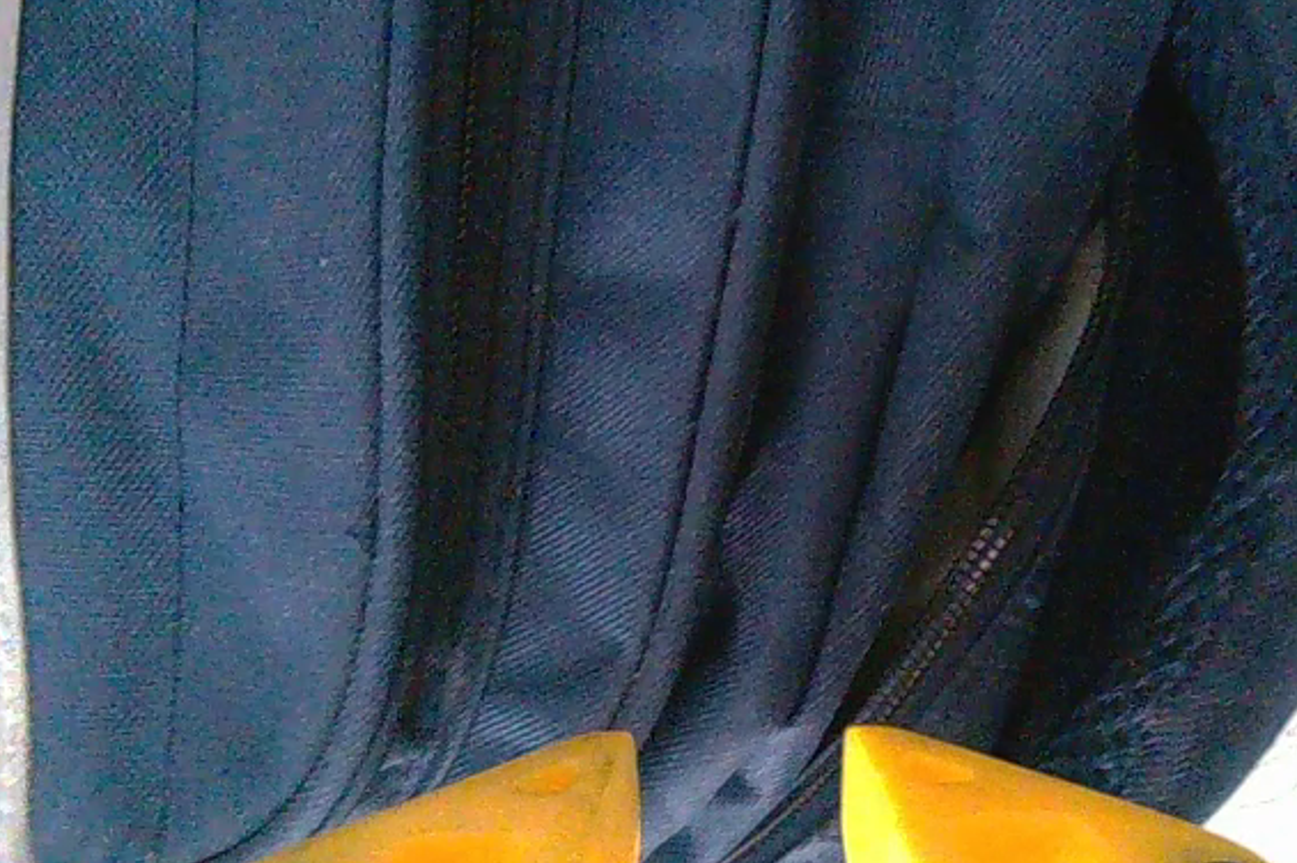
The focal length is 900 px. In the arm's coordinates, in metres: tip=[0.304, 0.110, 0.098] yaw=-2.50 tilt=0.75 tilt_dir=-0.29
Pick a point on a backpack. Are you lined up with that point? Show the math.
Backpack: at (726, 324)
Going straight down, the gripper lands at: (806, 740)
Offset right in the image: about 0.000 m
Offset up in the image: about 0.047 m
Image right, in the arm's axes = (cos(yaw), sin(yaw)) = (cos(-2.50), sin(-2.50)) = (-0.801, -0.598)
Image up, in the arm's axes = (-sin(yaw), cos(yaw)) = (0.598, -0.801)
Move = offset right * image right + offset up * image up = 0.000 * (-0.801, -0.598) + 0.047 * (0.598, -0.801) = (0.028, -0.038) m
Target = tip + move = (0.304, 0.110) + (0.028, -0.038) = (0.332, 0.072) m
Length of the move = sqrt(0.028^2 + (-0.038)^2) = 0.047 m
Lined up (within 0.02 m)? 0.047 >= 0.02, so no
